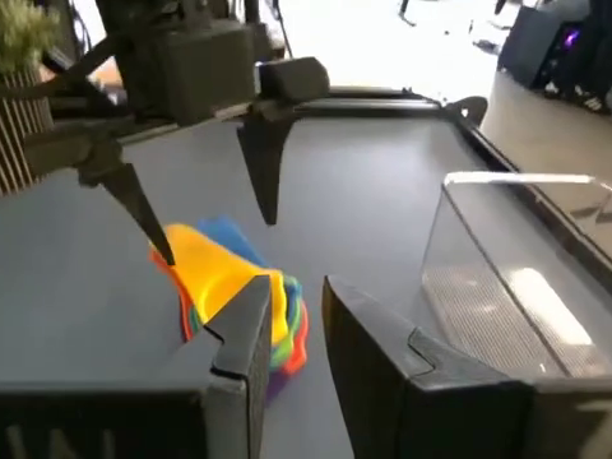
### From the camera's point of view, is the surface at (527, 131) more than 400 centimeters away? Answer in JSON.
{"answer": false}

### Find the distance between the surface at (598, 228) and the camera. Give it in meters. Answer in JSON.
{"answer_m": 0.396}

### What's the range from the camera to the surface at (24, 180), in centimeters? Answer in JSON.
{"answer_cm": 40.7}

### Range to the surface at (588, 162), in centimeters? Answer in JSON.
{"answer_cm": 227.6}

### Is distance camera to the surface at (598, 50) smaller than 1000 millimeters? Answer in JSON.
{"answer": false}

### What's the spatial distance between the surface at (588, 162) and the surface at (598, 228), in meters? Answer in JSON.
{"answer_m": 2.248}

